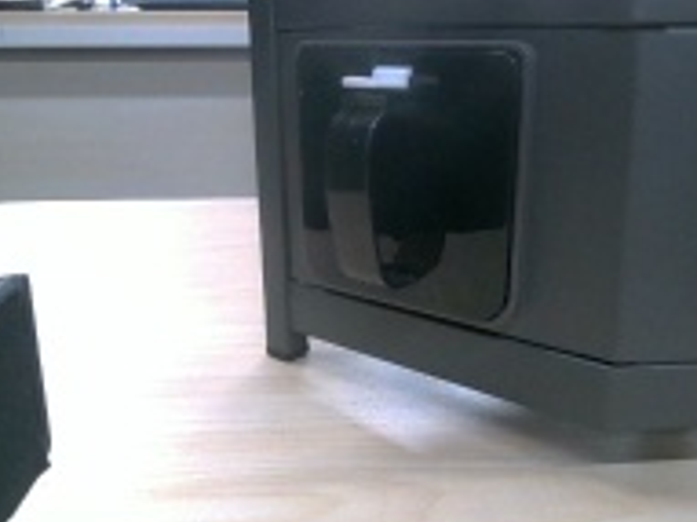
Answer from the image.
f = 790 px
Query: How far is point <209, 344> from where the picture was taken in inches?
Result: Roughly 13.2 in
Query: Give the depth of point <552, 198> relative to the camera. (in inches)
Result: Roughly 9.4 in
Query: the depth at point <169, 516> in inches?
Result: Roughly 8.4 in
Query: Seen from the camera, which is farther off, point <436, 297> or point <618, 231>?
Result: Point <436, 297>
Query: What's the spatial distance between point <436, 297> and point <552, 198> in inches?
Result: Roughly 2.2 in
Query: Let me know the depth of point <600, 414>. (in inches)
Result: Roughly 9.5 in
